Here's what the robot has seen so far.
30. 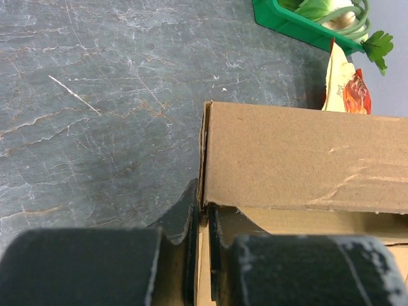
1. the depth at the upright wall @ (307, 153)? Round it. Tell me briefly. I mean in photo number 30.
10 centimeters from the camera.
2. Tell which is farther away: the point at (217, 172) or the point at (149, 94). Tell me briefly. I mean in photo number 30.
The point at (149, 94).
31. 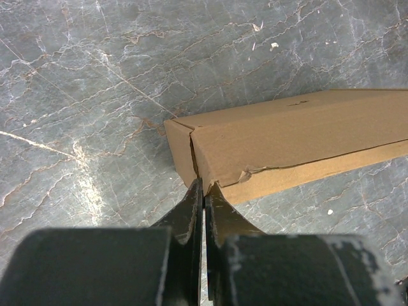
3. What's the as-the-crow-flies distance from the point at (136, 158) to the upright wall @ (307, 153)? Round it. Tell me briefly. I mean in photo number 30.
Around 26 centimeters, point to point.
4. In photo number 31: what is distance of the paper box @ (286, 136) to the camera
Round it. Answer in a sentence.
I'd estimate 15 centimeters.
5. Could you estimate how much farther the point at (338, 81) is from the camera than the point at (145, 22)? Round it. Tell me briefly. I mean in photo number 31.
7 centimeters farther.
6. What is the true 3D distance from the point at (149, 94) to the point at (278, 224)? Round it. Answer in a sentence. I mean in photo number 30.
It comes to 25 centimeters.
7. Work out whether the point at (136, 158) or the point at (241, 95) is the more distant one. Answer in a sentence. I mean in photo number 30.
The point at (241, 95) is the farther one.
